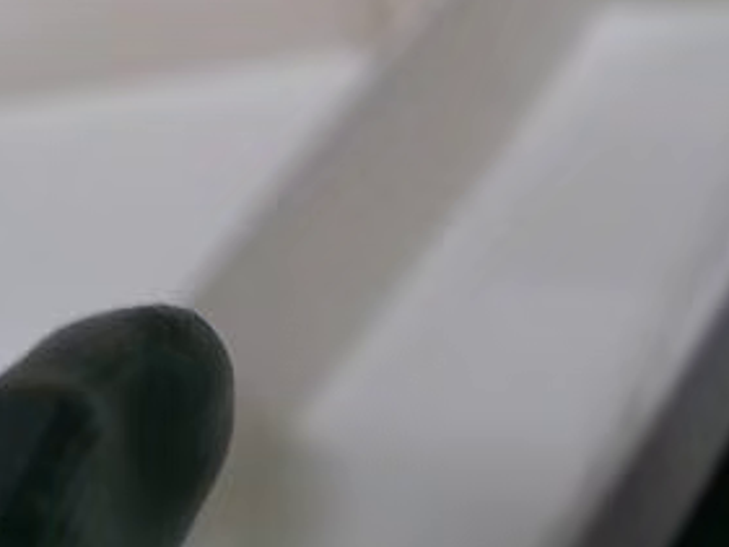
1. Work out whether pixel [328, 439] or pixel [169, 86] is the more distant one. Reply in plain English.
Pixel [169, 86] is further away.
2. Tell me the distance from the camera to pixel [320, 338]. Reply in plain English.
Roughly 5.0 inches from the viewpoint.
3. If you measured straight from pixel [118, 390] to pixel [626, 94] with a ruler, what would you get? Reply in plain English.
Around 3.5 inches.
